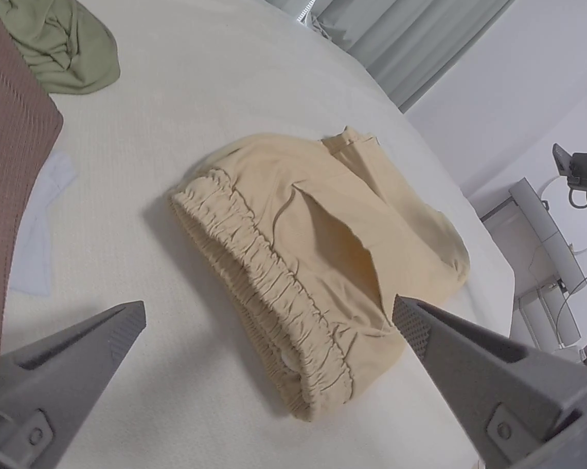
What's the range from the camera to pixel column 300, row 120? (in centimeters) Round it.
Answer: About 34 cm.
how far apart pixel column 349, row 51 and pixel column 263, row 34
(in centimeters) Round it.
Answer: About 118 cm.
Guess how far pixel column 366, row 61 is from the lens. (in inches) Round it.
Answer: About 59 in.
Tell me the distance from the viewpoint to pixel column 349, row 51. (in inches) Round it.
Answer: About 54 in.
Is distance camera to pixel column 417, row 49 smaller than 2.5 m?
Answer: Yes.
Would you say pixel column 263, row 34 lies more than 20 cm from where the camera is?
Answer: Yes.
